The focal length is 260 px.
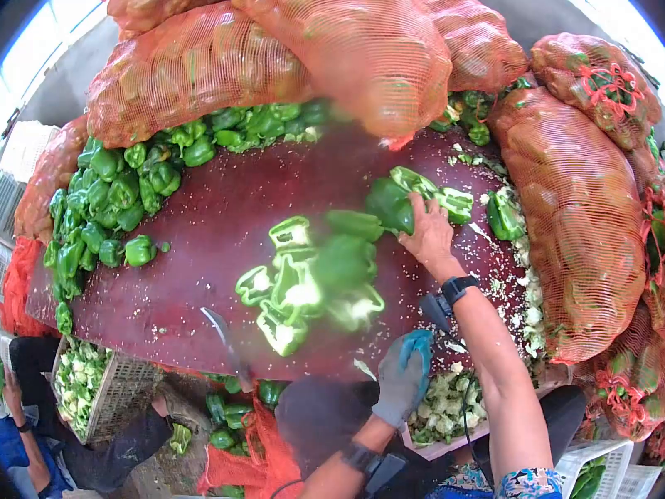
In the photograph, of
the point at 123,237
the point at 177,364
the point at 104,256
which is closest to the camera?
the point at 177,364

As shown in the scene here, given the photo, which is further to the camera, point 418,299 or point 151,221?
point 151,221

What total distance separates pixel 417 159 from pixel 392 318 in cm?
41.8

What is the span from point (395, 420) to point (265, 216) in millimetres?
487

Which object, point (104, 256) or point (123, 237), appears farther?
point (123, 237)

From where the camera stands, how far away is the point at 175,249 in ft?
1.835

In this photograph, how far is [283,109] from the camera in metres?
0.599

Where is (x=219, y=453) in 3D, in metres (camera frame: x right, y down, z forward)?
(-0.360, 0.629, 0.549)

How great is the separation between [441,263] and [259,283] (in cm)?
33.6

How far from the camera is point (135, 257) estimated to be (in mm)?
506

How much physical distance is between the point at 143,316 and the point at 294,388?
1.389 ft

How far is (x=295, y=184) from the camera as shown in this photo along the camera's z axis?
0.611 metres

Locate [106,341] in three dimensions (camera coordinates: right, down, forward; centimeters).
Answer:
(-61.0, 23.5, 45.0)

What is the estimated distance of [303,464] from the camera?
29.5cm

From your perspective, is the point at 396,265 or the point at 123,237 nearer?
the point at 396,265

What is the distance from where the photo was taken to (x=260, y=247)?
0.540 m

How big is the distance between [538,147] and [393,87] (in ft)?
1.324

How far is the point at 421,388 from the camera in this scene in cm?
29.0

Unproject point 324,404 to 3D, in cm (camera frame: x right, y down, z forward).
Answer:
(-1.3, 23.0, 33.2)

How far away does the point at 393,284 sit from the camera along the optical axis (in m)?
0.492

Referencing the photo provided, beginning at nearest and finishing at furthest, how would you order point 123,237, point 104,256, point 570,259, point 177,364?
1. point 570,259
2. point 177,364
3. point 104,256
4. point 123,237

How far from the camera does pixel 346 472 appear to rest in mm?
254

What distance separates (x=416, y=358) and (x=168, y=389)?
2.891 ft
